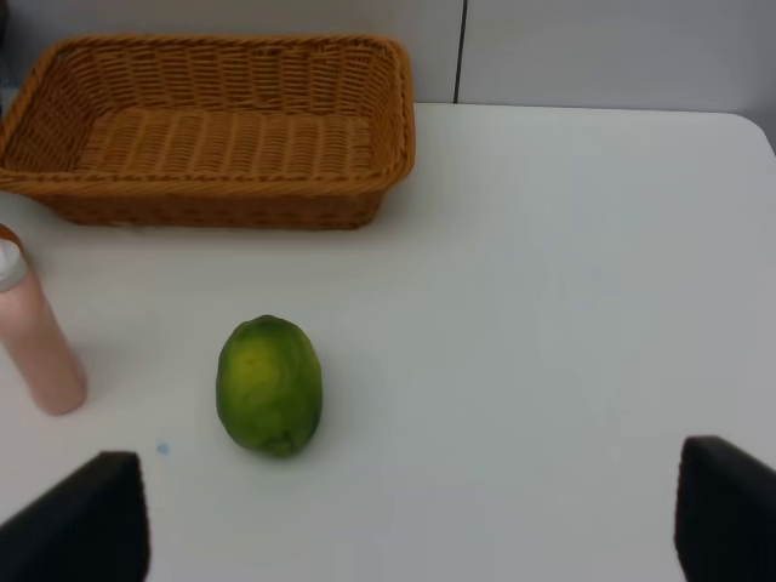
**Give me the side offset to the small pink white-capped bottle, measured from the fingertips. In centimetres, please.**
18.0 cm left.

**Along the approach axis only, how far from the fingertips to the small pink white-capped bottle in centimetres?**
25.2 cm.

